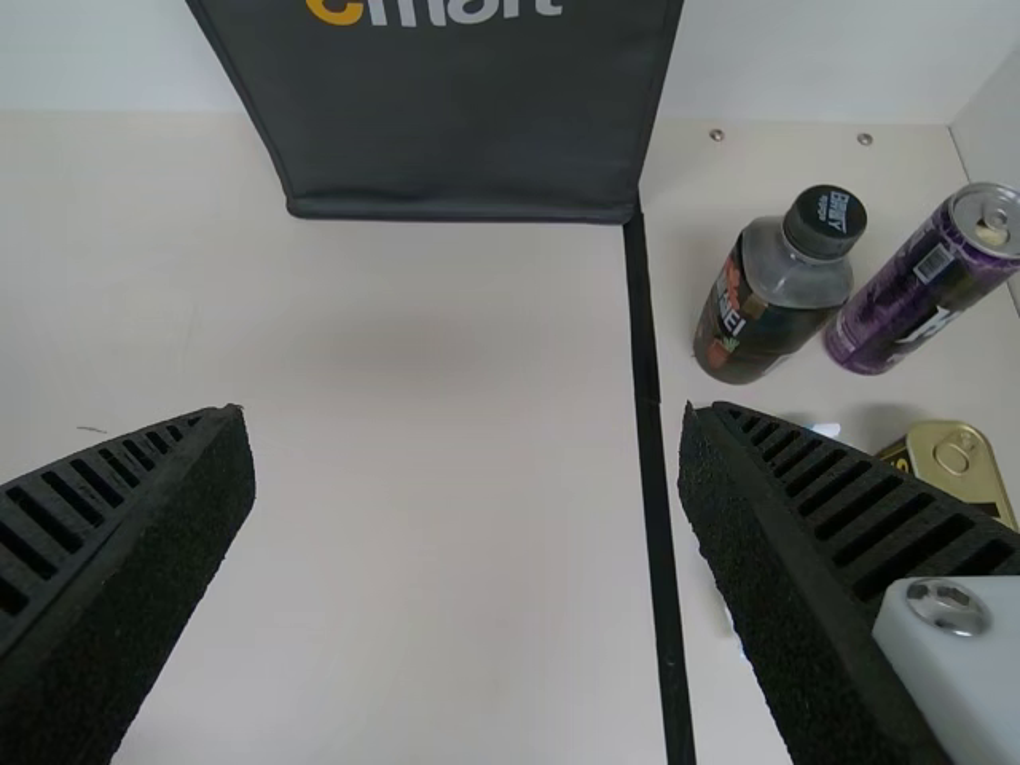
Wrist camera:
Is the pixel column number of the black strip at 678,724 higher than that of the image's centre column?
Yes.

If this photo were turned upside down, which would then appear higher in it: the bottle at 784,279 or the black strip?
The black strip.

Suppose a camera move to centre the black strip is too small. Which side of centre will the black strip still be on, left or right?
Right.

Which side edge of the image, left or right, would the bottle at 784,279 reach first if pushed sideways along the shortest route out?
Right.

